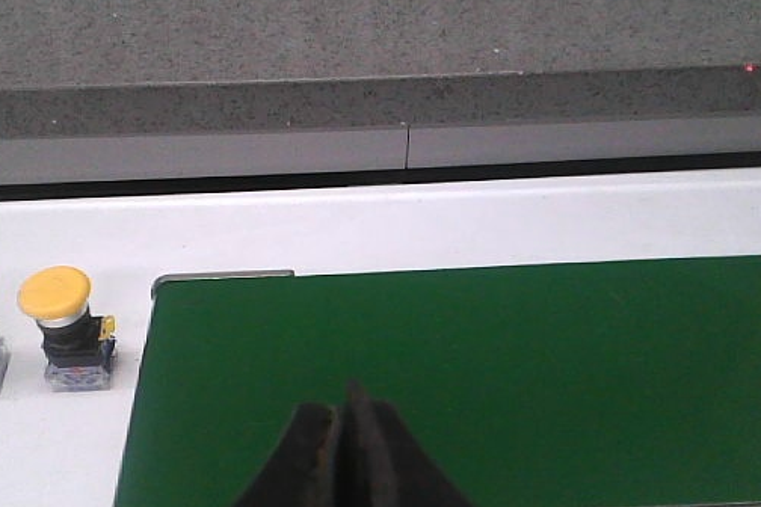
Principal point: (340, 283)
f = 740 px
Q1. The camera defines the axes x forward, y left, z up. What's the position of the yellow button relative to it in inches?
A1. [15.9, 6.0, -0.2]

